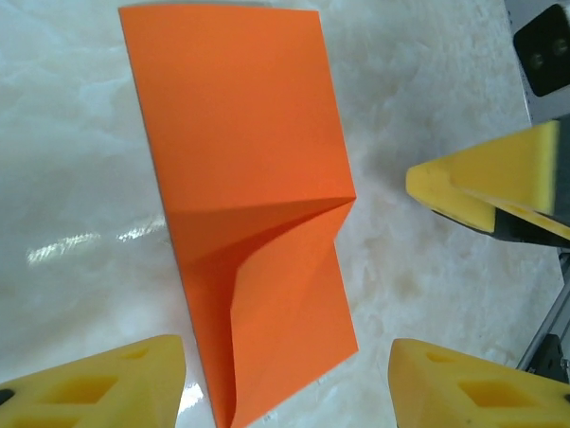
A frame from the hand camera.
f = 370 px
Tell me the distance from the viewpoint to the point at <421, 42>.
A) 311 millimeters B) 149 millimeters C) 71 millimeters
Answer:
A) 311 millimeters
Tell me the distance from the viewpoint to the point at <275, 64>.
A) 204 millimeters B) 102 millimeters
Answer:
A) 204 millimeters
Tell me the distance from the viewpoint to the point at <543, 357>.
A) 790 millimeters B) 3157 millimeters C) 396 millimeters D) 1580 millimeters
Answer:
C) 396 millimeters
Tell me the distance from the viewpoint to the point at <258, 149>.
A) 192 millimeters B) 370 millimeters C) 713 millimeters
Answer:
A) 192 millimeters
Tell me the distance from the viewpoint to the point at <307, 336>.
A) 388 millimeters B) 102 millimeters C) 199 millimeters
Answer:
C) 199 millimeters
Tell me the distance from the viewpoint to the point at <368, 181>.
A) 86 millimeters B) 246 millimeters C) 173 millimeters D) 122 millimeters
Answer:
B) 246 millimeters
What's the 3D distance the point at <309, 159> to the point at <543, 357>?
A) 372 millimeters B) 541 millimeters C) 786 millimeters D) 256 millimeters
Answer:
A) 372 millimeters
